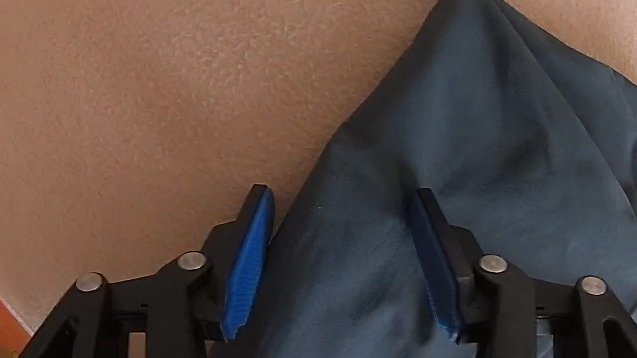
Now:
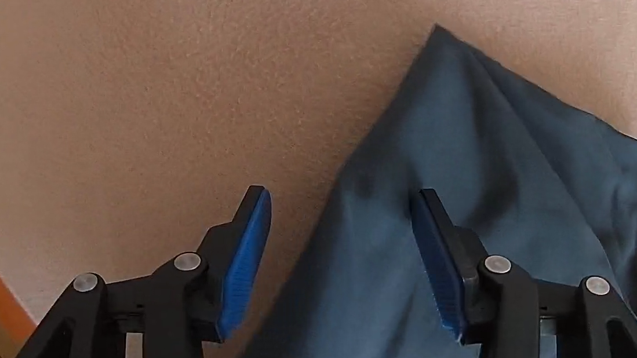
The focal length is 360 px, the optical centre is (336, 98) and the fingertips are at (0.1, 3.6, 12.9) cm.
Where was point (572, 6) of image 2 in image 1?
out of view
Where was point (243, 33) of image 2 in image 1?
out of view
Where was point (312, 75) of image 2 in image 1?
[325, 27]
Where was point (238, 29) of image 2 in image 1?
out of view
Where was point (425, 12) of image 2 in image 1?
out of view
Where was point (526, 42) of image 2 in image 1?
out of view
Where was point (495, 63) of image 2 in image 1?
[515, 12]
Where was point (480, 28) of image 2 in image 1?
out of view
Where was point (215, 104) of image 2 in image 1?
[218, 62]
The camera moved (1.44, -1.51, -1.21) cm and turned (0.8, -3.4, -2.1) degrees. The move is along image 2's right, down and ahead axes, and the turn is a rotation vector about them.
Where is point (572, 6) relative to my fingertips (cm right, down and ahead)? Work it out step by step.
Same point in image 1: out of view, so can't triangulate
Estimated depth ≈ 15.5 cm
Right of the camera ≈ 12.4 cm
Down from the camera ≈ -4.9 cm
Offset = (right, down, depth) - fingertips = (12.4, -4.9, 15.5) - (0.1, 3.6, 12.9) = (12.3, -8.5, 2.6) cm
Between the fingers? no
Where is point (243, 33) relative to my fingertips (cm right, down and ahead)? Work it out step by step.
Same point in image 1: out of view, so can't triangulate
Estimated depth ≈ 14.7 cm
Right of the camera ≈ -3.9 cm
Down from the camera ≈ -2.8 cm
Offset = (right, down, depth) - fingertips = (-3.9, -2.8, 14.7) - (0.1, 3.6, 12.9) = (-4.0, -6.4, 1.8) cm
Between the fingers? no
